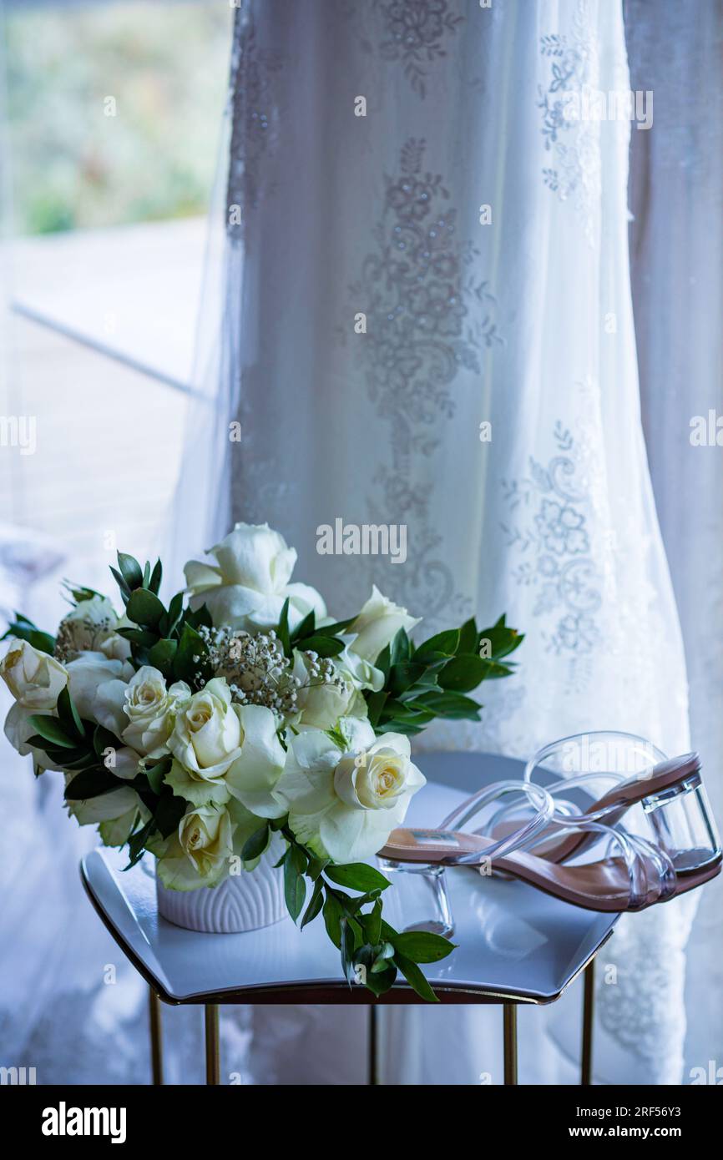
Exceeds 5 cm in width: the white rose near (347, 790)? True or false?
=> True.
